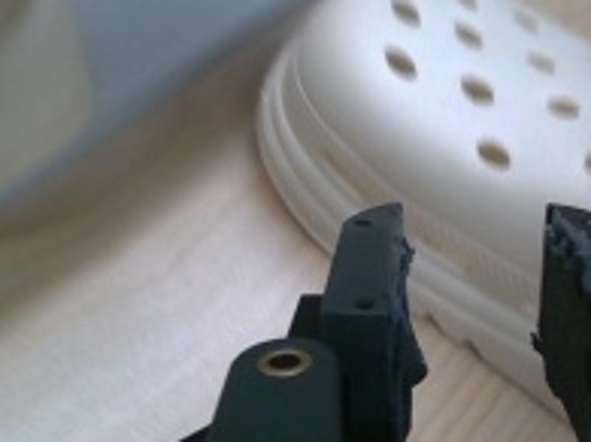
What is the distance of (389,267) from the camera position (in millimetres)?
87

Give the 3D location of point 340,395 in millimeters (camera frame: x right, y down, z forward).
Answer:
(5, 19, 70)

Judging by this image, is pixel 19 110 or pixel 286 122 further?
pixel 286 122

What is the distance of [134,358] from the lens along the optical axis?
0.199 m

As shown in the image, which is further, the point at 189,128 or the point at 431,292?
the point at 189,128

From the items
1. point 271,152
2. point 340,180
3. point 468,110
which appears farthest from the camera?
point 271,152

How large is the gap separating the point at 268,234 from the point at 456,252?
67mm

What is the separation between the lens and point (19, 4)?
0.181 metres

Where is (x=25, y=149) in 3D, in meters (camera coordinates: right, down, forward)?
(-0.069, -0.018, 0.188)

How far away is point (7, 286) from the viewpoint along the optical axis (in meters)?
0.205

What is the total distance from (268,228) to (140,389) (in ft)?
0.210

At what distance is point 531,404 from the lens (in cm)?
20.5

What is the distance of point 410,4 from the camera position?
0.620 feet

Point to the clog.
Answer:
[556,116]

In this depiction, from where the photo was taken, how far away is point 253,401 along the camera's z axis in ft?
0.224

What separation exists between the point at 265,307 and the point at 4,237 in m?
0.079

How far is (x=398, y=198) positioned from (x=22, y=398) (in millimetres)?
116

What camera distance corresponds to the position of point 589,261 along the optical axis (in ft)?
0.278
